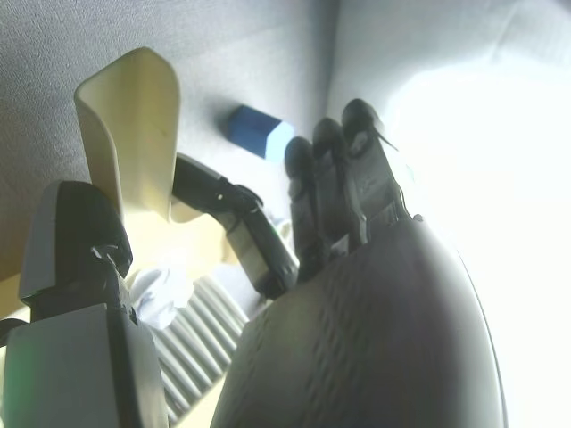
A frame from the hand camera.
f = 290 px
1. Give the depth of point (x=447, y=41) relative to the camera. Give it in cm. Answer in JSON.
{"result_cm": 20.8}
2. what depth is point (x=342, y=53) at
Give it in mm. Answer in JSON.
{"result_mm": 272}
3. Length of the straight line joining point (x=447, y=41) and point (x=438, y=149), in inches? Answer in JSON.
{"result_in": 3.6}
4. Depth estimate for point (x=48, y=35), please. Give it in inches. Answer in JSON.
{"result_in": 4.2}
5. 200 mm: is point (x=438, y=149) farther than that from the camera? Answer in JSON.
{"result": true}
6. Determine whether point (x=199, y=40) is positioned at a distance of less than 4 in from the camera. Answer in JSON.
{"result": false}
